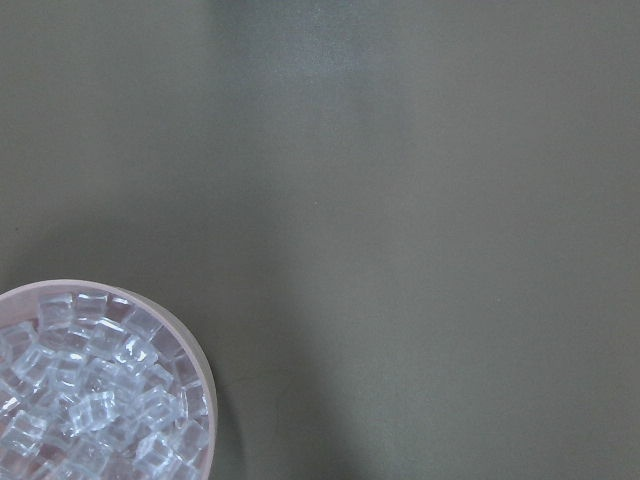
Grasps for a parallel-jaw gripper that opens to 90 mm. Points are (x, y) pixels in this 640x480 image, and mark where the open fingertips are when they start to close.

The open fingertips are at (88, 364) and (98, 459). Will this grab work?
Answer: Yes

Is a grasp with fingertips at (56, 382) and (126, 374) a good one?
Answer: No

